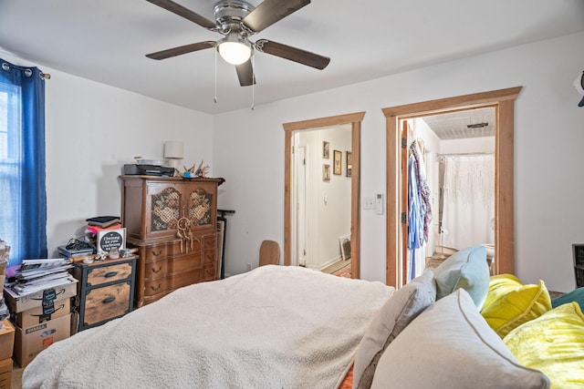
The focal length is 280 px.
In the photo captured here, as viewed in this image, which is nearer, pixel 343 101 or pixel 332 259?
pixel 343 101

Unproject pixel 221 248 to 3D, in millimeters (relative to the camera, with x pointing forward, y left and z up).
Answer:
(3814, 951, -724)

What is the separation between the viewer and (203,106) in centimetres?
373

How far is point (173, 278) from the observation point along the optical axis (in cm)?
316

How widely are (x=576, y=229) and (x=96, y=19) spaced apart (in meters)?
3.49

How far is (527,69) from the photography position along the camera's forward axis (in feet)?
6.91

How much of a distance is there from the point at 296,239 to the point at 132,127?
7.52ft

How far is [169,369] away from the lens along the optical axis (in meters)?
1.04

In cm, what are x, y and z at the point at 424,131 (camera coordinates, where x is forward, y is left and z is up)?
(450, -211, 100)

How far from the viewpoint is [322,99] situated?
3131mm

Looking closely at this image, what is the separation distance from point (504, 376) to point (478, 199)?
18.8 ft

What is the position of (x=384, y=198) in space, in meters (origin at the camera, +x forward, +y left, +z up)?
(2.74, -0.89, -0.04)

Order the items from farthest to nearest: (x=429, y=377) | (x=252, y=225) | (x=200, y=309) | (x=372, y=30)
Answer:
(x=252, y=225) > (x=372, y=30) > (x=200, y=309) > (x=429, y=377)

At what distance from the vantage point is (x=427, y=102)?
2.51m

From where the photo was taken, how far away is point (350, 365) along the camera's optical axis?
3.56 feet

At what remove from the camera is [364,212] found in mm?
2855

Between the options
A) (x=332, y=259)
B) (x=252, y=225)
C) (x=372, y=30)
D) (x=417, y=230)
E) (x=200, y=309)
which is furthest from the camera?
(x=332, y=259)

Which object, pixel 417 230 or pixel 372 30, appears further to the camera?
pixel 417 230

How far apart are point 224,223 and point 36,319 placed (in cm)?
206

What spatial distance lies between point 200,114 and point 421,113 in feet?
9.45

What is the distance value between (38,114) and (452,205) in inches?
245

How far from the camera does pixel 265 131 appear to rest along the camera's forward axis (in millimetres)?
3594

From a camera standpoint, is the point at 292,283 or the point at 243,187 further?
the point at 243,187
